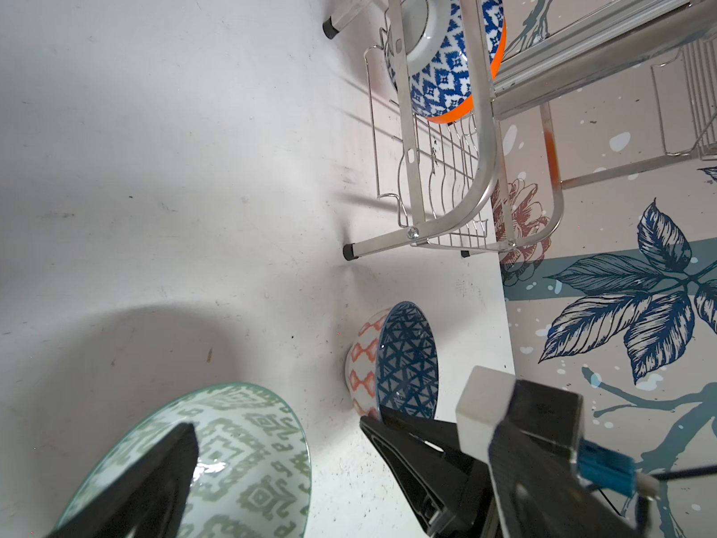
Vertical direction from the tool axis to the blue-and-white patterned bowl at x=437, y=62 in wrist view = up
forward reach from the jaw tips to the blue-and-white patterned bowl at x=437, y=62 = 24.5cm
L/R of the blue-and-white patterned bowl at x=437, y=62 w.r.t. gripper = right
the steel dish rack at x=625, y=36 horizontal offset from tool tip = right: 15.2cm
